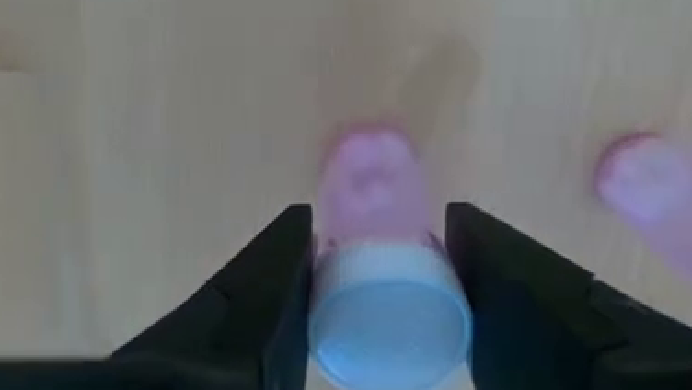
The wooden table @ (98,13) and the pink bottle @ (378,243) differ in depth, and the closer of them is the pink bottle.
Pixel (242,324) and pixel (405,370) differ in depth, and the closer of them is pixel (242,324).
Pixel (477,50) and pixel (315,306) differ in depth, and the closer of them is pixel (315,306).
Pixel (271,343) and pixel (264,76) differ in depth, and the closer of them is pixel (271,343).
